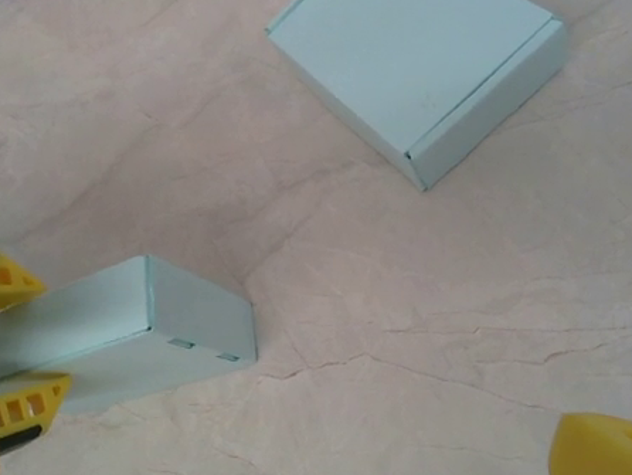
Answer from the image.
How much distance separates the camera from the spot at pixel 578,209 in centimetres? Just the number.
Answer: 29.8
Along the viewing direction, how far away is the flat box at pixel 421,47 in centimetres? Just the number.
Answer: 31.7
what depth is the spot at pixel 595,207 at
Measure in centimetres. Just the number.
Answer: 29.5
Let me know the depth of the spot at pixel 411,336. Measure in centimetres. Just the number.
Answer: 31.0
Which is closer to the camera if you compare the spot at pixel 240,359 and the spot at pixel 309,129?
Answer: spot at pixel 240,359
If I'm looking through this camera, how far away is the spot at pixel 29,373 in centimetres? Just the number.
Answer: 27.4
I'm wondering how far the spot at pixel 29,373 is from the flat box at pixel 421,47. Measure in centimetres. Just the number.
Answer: 27.5
